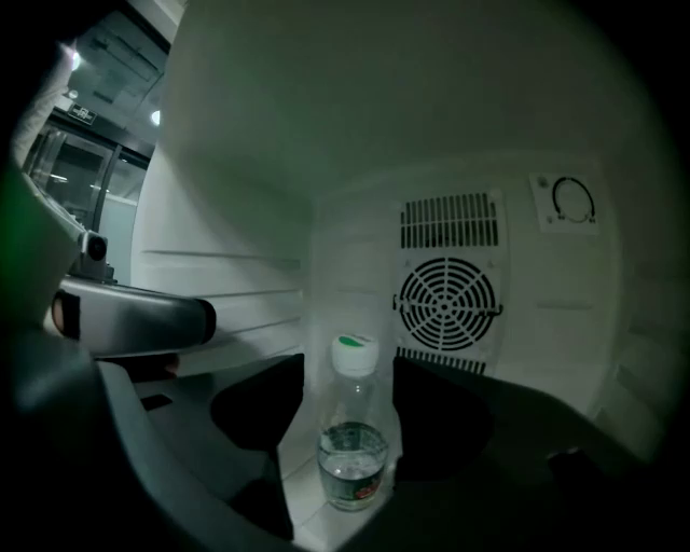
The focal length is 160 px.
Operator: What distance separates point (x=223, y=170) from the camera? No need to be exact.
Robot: approx. 13 centimetres
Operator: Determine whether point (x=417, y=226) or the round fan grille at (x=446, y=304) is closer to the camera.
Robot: the round fan grille at (x=446, y=304)
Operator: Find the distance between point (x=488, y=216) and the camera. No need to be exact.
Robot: approx. 11 centimetres
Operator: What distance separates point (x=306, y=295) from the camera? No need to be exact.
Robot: approx. 22 centimetres
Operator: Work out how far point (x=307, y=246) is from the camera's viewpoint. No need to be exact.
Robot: approx. 22 centimetres
